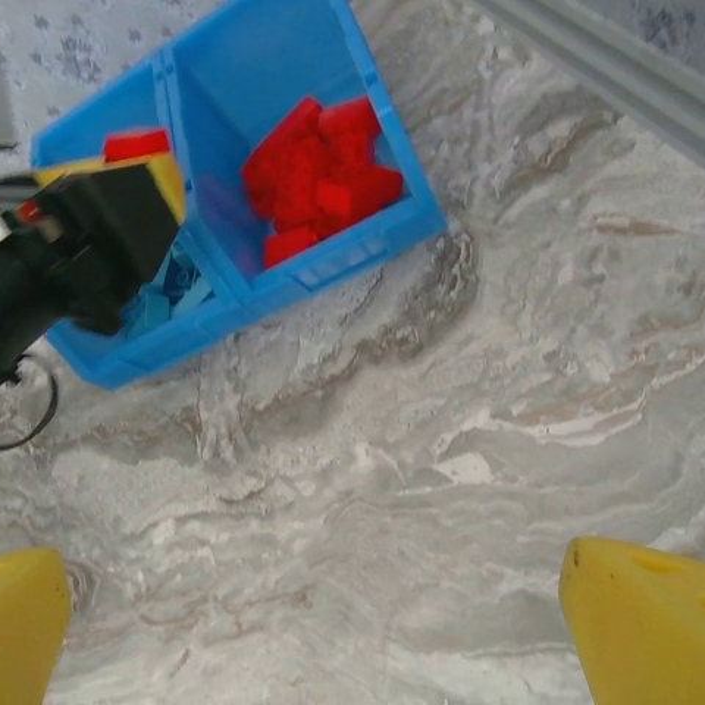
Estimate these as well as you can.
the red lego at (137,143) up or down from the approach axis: up
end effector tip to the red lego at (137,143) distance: 271 mm
